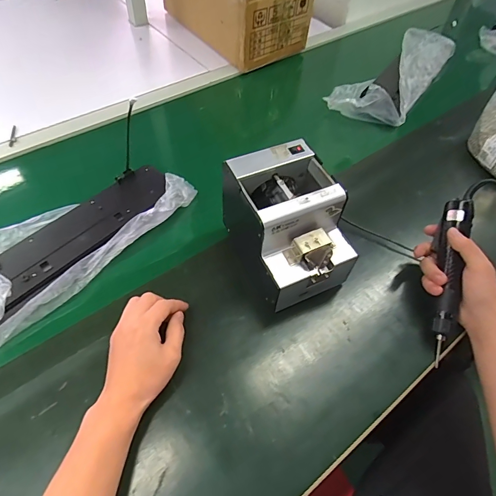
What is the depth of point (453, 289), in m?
0.493
